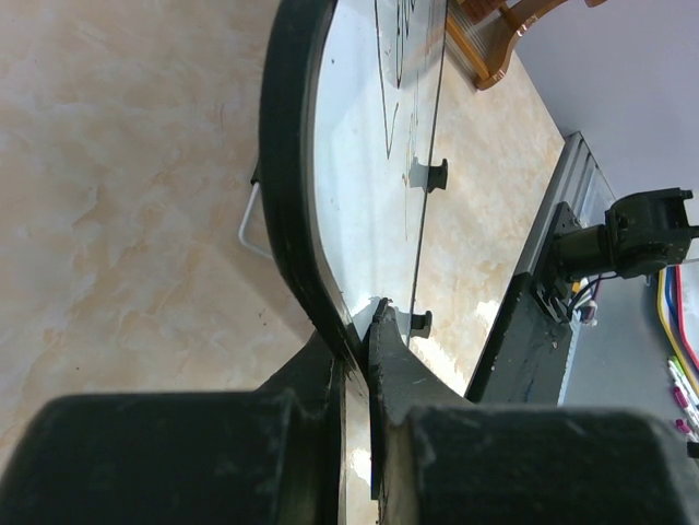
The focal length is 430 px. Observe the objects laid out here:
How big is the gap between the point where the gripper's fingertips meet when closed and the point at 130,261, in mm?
149

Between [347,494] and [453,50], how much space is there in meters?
0.496

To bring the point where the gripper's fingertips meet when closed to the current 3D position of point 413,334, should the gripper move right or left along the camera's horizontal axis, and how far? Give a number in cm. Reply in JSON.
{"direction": "right", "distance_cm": 4.7}

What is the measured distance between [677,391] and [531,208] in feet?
1.652

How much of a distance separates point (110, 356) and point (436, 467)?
228 mm

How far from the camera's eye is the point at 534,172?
60.2 centimetres

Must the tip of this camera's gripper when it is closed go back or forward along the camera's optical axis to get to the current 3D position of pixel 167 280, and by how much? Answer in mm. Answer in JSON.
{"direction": "forward", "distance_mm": 92}

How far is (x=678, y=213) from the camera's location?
454 millimetres

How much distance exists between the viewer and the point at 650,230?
45.8 centimetres

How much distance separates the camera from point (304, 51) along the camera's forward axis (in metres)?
0.069

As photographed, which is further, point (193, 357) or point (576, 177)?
point (576, 177)

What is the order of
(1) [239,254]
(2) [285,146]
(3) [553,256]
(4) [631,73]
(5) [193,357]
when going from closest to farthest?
(2) [285,146] < (5) [193,357] < (1) [239,254] < (3) [553,256] < (4) [631,73]

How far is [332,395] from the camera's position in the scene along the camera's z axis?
77 mm

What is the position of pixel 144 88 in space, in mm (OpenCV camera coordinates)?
(-128, -107, 257)

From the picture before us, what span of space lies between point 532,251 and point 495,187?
9.6 cm

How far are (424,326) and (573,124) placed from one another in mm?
604

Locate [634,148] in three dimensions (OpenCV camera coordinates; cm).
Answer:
(48.5, -20.0, 73.3)

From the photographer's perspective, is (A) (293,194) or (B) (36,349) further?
(B) (36,349)

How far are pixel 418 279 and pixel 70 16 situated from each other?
30.5 cm

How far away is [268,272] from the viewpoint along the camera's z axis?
28.6cm

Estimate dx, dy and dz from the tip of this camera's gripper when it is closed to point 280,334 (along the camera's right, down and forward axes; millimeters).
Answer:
(-50, 27, 132)

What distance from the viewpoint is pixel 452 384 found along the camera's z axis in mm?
385

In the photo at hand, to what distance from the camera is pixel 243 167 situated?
0.953ft

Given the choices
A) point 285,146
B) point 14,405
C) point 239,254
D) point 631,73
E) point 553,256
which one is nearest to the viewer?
point 285,146

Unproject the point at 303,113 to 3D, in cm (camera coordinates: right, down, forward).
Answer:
(-0.8, -2.4, 6.8)

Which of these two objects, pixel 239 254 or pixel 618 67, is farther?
pixel 618 67

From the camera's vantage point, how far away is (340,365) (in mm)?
95
